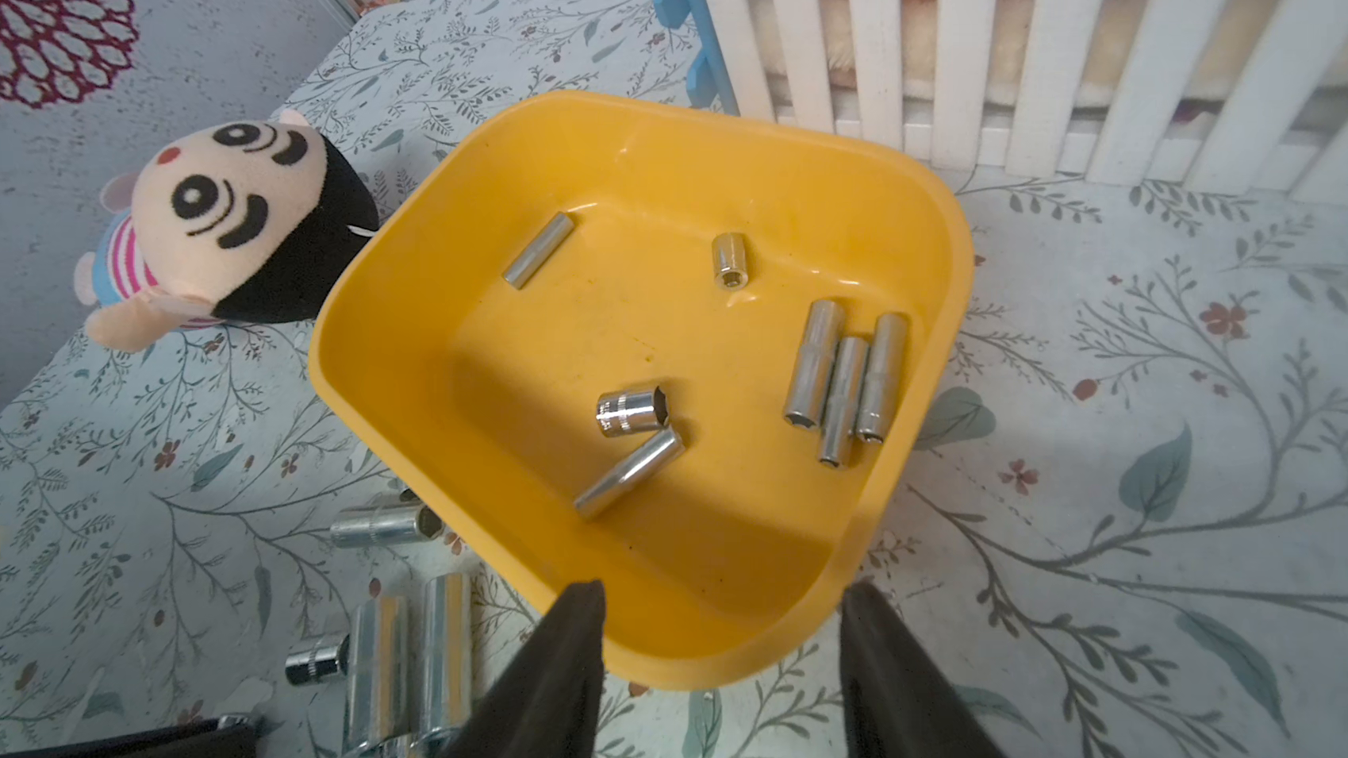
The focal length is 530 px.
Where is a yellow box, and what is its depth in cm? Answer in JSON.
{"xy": [392, 373], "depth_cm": 24.7}
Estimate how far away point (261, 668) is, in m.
0.231
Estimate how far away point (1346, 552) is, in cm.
14.5
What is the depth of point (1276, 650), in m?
0.140
